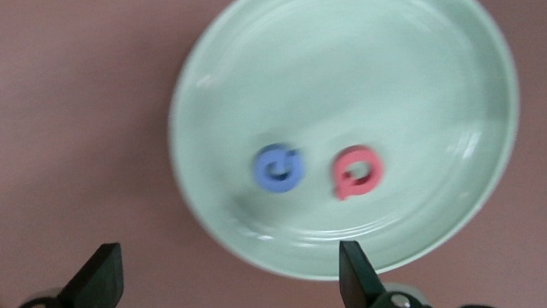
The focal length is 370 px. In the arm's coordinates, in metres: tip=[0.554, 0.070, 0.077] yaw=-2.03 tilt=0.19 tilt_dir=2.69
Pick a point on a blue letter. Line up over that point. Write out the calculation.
Blue letter: pixel (278, 167)
Going straight down, the gripper lands at: (236, 170)
Offset right in the picture ≈ 0.027 m
Offset up in the picture ≈ 0.002 m
Picture right, in the arm's axes = (cos(yaw), sin(yaw)) = (cos(-2.03), sin(-2.03)) = (-0.443, -0.896)
Picture up, in the arm's axes = (-sin(yaw), cos(yaw)) = (0.896, -0.443)
Move = offset right * picture right + offset up * picture up = 0.027 * (-0.443, -0.896) + 0.002 * (0.896, -0.443) = (-0.010, -0.025) m
New position = tip + move = (0.554, 0.070) + (-0.010, -0.025) = (0.544, 0.045) m
Length of the move = sqrt((-0.010)^2 + (-0.025)^2) = 0.027 m
Lined up before moving (within 0.02 m)? 0.027 >= 0.02, so no
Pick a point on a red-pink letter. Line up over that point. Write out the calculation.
Red-pink letter: pixel (357, 172)
Going straight down, the gripper lands at: (236, 170)
Offset right in the picture ≈ 0.079 m
Offset up in the picture ≈ -0.004 m
Picture right, in the arm's axes = (cos(yaw), sin(yaw)) = (cos(-2.03), sin(-2.03)) = (-0.443, -0.896)
Picture up, in the arm's axes = (-sin(yaw), cos(yaw)) = (0.896, -0.443)
Move = offset right * picture right + offset up * picture up = 0.079 * (-0.443, -0.896) + (-0.004) * (0.896, -0.443) = (-0.039, -0.069) m
New position = tip + move = (0.554, 0.070) + (-0.039, -0.069) = (0.515, 0.001) m
Length of the move = sqrt((-0.039)^2 + (-0.069)^2) = 0.079 m
Lined up before moving (within 0.02 m)? 0.079 >= 0.02, so no
